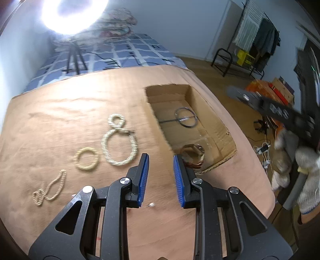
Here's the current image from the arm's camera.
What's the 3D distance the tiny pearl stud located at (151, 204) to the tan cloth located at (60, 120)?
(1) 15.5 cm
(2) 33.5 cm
(2) 33.5 cm
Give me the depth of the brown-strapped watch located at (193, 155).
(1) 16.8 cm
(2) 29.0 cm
(2) 29.0 cm
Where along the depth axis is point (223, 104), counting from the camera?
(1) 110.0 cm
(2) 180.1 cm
(1) 110.0 cm
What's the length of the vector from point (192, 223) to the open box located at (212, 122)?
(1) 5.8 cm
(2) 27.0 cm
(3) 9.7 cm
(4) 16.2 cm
(2) 27.0 cm
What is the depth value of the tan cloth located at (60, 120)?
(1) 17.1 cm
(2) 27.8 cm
(2) 27.8 cm
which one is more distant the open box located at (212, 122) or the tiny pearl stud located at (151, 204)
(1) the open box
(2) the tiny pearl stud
(1) the open box
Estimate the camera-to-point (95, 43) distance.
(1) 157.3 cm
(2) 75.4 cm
(2) 75.4 cm
